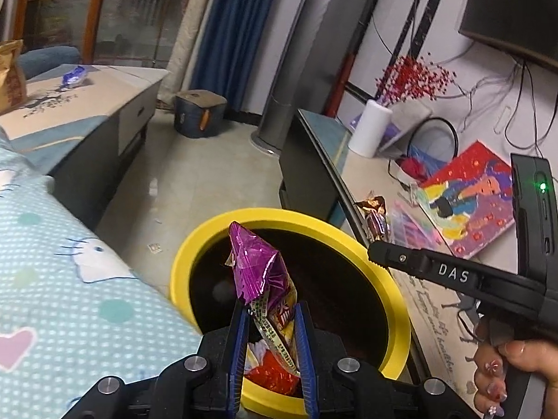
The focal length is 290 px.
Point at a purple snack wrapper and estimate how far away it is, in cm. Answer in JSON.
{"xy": [259, 268], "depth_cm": 11.4}
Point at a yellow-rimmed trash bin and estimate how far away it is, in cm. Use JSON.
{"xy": [355, 299], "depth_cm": 37.4}
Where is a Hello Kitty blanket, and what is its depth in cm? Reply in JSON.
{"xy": [35, 310], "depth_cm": 12.7}
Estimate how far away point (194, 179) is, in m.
1.300
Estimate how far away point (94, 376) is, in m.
0.119
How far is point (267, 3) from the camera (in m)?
1.357
